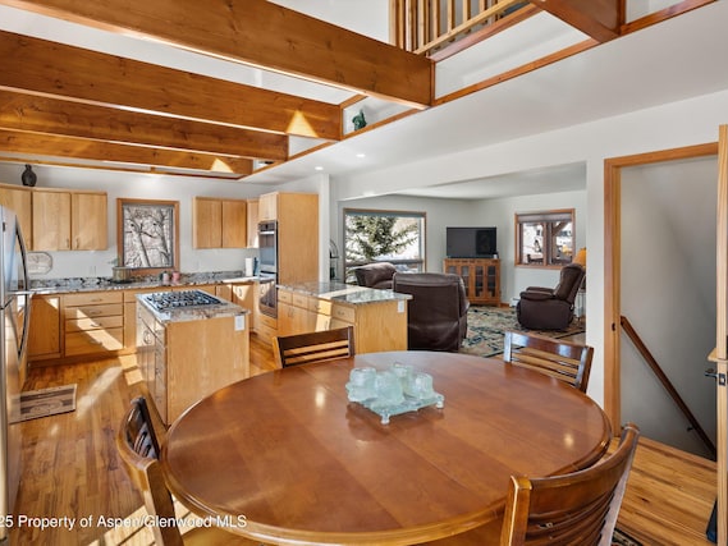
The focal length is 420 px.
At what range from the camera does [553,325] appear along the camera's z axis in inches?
265

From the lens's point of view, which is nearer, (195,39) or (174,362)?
(195,39)

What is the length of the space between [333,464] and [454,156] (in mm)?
3705

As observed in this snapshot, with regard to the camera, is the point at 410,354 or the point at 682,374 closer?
the point at 410,354

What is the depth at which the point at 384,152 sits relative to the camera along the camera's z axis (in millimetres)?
4281

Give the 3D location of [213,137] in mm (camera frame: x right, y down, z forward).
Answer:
(-1525, -1374, 4267)

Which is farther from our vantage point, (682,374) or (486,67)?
(682,374)

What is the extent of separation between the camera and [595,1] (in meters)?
1.70

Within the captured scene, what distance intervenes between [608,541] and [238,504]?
100 centimetres

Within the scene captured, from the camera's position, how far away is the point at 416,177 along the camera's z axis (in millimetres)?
4808

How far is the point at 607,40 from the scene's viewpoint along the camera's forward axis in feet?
6.00

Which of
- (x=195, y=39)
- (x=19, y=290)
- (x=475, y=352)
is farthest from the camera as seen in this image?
(x=475, y=352)

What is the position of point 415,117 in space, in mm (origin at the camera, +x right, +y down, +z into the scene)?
(380, -1150, 3058)

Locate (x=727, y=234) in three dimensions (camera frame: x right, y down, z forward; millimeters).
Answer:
(1593, -168, 1778)

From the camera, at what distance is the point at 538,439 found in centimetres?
130

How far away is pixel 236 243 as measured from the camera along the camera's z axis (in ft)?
21.9

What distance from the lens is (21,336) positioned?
2895 mm

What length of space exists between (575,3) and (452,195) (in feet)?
24.0

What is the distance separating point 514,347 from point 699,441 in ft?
10.6

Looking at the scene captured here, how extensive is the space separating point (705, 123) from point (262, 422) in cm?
299

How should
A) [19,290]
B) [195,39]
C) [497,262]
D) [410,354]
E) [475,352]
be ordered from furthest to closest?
[497,262] → [475,352] → [19,290] → [410,354] → [195,39]

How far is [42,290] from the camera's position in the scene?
198 inches

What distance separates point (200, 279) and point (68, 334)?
72.6 inches
